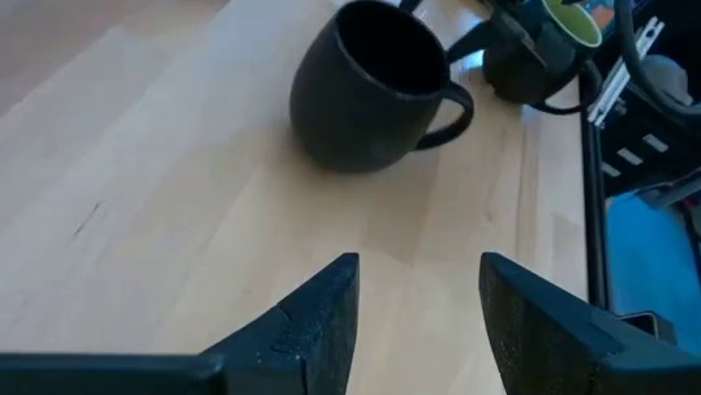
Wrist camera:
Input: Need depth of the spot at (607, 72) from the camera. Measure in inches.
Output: ~22.2 inches
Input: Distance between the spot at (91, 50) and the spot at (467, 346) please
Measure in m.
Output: ~0.347 meters
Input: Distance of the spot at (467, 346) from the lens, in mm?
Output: ~315 millimeters
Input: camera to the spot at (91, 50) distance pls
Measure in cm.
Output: ~30.7 centimeters
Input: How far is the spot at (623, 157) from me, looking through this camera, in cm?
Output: ~68.5 centimeters
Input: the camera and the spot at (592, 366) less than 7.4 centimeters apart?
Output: yes
